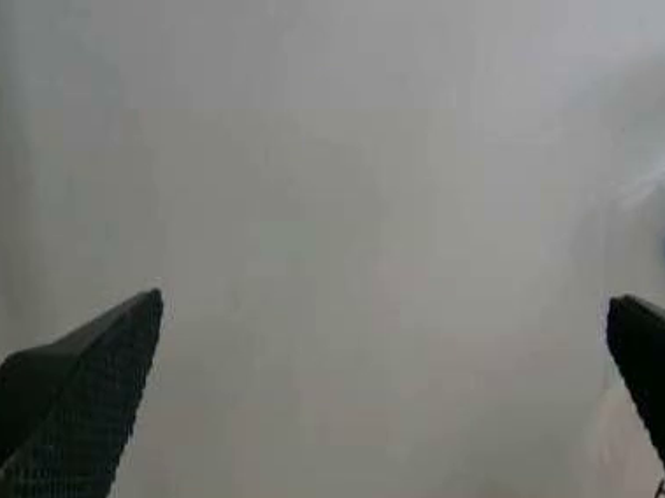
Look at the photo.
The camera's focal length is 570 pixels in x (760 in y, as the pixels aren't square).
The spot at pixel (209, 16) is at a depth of 49.8cm.
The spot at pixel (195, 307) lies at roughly 53.4cm from the camera.
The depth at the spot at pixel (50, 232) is 53.6cm.
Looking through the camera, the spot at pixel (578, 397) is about 51.6cm away.
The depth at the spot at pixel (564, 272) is 50.3cm.
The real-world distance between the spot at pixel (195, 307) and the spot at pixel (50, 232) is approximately 14.6cm.
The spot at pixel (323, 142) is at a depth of 50.5cm.
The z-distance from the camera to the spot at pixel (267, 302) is 52.8cm.
